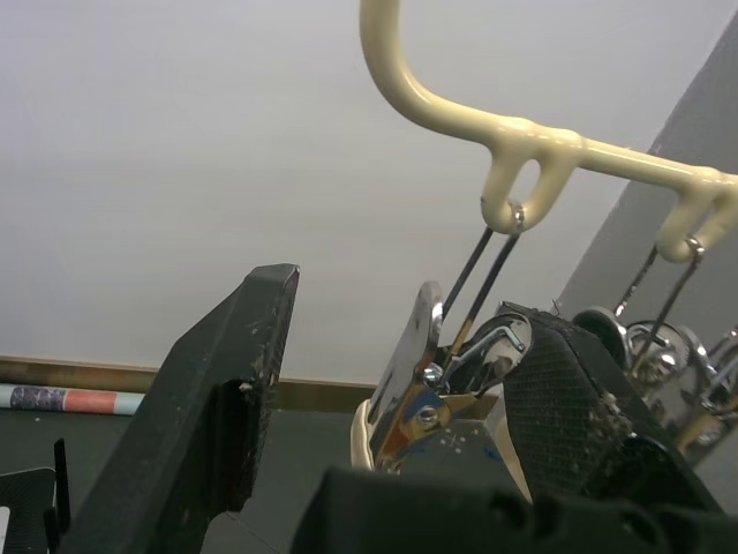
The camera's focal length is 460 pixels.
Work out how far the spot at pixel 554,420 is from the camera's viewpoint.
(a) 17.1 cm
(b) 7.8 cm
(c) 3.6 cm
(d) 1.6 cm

b

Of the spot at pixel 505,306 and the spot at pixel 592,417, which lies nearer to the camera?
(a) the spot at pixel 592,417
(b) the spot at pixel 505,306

a

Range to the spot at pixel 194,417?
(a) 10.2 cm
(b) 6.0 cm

b

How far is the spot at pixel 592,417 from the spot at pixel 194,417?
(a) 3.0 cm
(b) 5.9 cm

b

